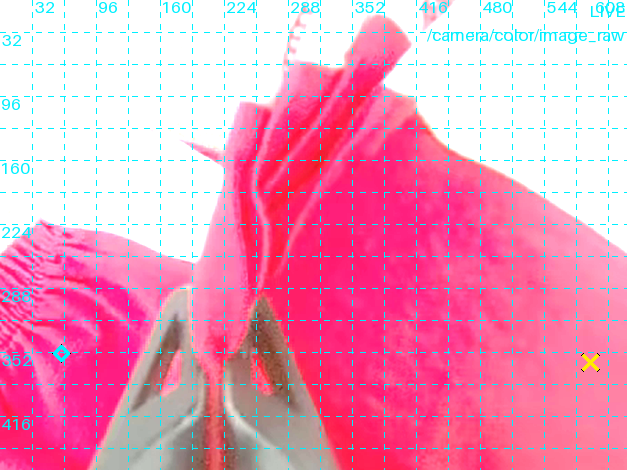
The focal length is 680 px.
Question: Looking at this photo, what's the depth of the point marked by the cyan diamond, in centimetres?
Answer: approx. 14.2 cm

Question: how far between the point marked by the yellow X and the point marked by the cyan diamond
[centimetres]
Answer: approx. 11.2 cm

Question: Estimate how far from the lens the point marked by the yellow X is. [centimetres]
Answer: approx. 15.1 cm

